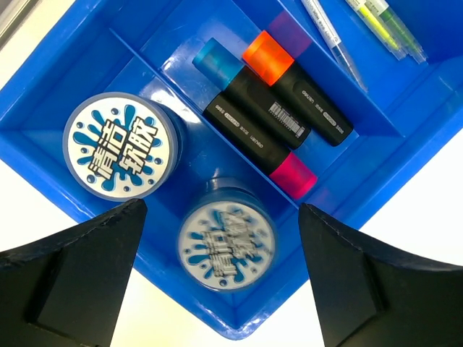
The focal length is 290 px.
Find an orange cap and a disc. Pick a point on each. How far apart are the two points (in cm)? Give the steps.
Orange cap: pixel (269, 59), depth ≈ 21.5 cm
Disc: pixel (226, 246), depth ≈ 17.8 cm
Gap in the image plane ≈ 13.6 cm
Depth gap = 21.5 - 17.8 = 3.7 cm
Straight-line distance = sqrt(gap in the image plane^2 + depth gap^2) = sqrt(13.6^2 + 3.7^2) = 14.1 cm
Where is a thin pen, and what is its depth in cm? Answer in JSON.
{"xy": [336, 47], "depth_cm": 22.3}
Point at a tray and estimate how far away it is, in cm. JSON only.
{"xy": [72, 43], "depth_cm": 14.8}
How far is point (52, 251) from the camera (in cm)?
8.0
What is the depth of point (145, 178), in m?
0.17
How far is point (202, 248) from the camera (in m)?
0.18
